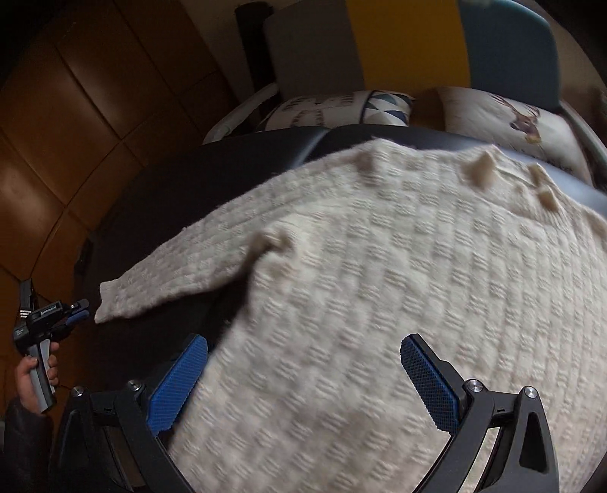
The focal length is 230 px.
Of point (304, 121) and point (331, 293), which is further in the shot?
point (304, 121)

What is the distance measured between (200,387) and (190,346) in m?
0.126

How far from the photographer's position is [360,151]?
263 mm

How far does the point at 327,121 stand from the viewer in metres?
0.568

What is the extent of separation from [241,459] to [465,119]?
77.0 centimetres

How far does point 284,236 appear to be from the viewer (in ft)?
0.732

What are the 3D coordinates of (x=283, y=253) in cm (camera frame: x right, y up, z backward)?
(-1.8, 1.0, -22.2)

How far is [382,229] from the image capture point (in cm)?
20.9

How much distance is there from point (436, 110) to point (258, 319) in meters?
0.815

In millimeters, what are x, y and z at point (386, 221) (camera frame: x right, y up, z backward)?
(80, 41, -212)

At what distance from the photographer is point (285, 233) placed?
0.734 feet

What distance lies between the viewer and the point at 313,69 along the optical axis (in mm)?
668

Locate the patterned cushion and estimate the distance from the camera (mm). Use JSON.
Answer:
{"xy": [334, 108], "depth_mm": 571}

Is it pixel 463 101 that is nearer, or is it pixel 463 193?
pixel 463 193

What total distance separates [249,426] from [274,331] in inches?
3.42

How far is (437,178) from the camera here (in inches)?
8.56

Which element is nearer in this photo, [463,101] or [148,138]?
[463,101]

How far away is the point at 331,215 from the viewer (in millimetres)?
234
